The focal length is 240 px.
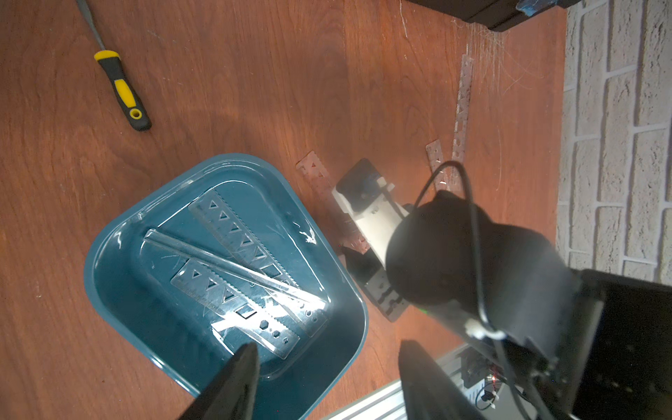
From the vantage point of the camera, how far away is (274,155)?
0.898 feet

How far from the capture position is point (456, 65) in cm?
38.9

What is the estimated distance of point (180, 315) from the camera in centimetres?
23.6

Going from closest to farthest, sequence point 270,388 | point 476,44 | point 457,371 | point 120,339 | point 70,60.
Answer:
point 70,60 < point 120,339 < point 270,388 < point 476,44 < point 457,371

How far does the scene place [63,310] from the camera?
206 millimetres

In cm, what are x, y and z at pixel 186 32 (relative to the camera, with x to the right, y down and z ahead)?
(-14.1, -16.7, 22.9)

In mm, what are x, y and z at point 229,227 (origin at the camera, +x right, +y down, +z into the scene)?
(-110, 13, 256)

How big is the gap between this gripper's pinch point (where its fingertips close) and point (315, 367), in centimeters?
21.4

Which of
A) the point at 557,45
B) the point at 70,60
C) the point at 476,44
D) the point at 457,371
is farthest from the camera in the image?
the point at 557,45

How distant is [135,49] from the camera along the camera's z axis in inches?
8.41

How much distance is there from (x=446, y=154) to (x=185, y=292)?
1.351 feet

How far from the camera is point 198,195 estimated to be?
0.239 meters

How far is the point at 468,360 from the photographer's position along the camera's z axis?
0.445 meters

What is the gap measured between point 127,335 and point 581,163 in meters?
0.858

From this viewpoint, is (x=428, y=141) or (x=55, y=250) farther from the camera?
(x=428, y=141)

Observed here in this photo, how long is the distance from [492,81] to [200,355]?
59.3cm

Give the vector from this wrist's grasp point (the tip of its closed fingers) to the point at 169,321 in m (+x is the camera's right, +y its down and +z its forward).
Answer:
(-0.150, 0.042, 0.123)

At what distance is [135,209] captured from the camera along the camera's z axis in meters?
0.165

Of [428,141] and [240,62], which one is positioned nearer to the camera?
[240,62]

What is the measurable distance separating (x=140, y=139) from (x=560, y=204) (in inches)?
33.90

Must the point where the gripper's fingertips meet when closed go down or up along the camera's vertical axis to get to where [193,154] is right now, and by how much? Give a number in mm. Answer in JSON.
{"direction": "up", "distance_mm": 108}

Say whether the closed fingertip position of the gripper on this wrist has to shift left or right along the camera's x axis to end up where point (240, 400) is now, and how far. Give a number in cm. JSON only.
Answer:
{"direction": "left", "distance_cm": 2.8}

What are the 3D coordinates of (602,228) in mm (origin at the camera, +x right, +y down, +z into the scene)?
(628, 26, 543)

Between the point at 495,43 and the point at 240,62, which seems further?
the point at 495,43

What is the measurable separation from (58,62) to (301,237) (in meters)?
0.254

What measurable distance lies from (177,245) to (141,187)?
0.060 metres

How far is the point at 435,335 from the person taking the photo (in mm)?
415
